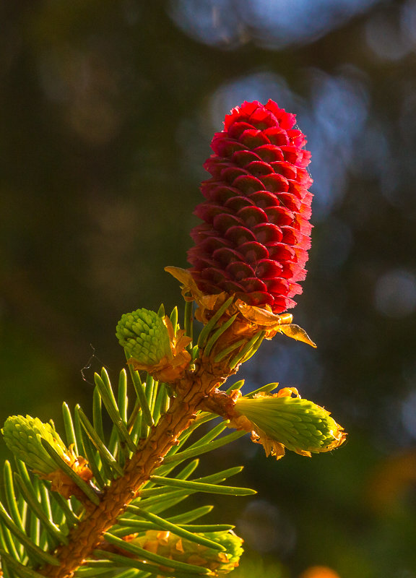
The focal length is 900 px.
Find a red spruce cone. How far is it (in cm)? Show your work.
Location: (254, 209)
Endpoints: (247, 303), (263, 105)
Apparent size = sqrt((263 - 247)^2 + (303 - 105)^2) = 199 px
True size: about 4.1 cm
Depth = focal length * true size / apparent size = 900 * 4.1 / 199 = 18.5 cm
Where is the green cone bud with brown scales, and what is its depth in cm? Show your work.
Location: (144, 337)
Endpoints: (124, 314), (162, 357)
Apparent size = sqrt((162 - 124)^2 + (357 - 314)^2) = 57 px
True size: about 1.2 cm
Depth = focal length * true size / apparent size = 900 * 1.2 / 57 = 18.9 cm
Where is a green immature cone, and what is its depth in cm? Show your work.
Location: (288, 424)
Endpoints: (235, 410), (344, 438)
Apparent size = sqrt((344 - 235)^2 + (438 - 410)^2) = 113 px
True size: about 2.2 cm
Depth = focal length * true size / apparent size = 900 * 2.2 / 113 = 17.5 cm
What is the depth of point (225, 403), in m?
0.185
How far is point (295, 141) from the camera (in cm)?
19.4
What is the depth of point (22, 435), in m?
0.185
